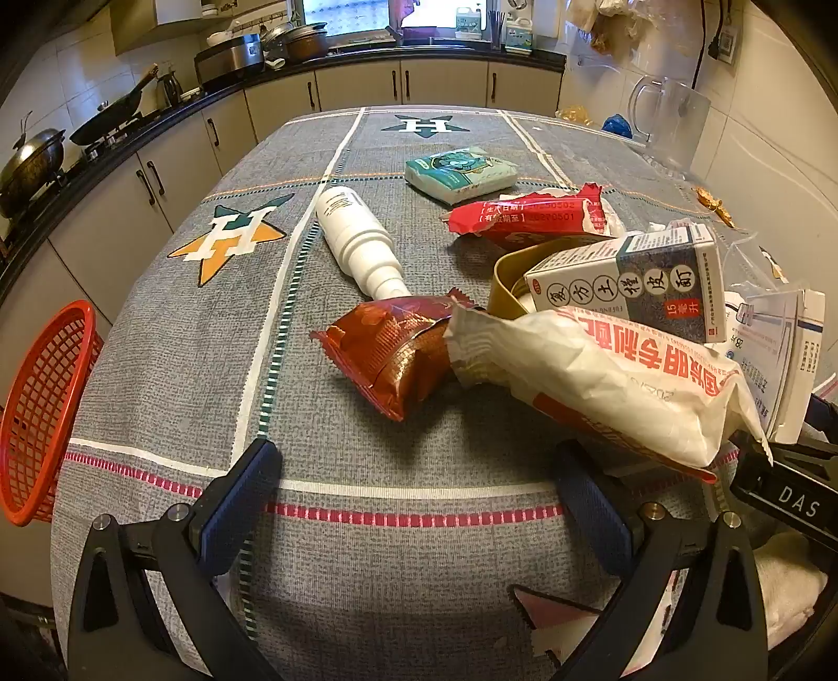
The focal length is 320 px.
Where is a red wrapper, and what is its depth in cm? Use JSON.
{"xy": [529, 215], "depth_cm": 13.0}
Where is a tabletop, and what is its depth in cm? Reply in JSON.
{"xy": [173, 367], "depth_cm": 13.0}
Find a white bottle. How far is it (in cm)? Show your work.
Pixel: (362, 244)
Endpoints: (335, 259), (388, 232)
Apparent size = √((388 − 335)² + (259 − 232)²) = 59 px
Actual size ≈ 2.9 cm
Depth = focal length × actual size ÷ apparent size = 320 × 2.9 ÷ 59 = 15.7 cm
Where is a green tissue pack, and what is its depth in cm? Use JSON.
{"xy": [461, 171], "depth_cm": 19.9}
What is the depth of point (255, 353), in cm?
13.5
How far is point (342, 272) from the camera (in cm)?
16.4
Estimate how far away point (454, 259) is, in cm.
17.2
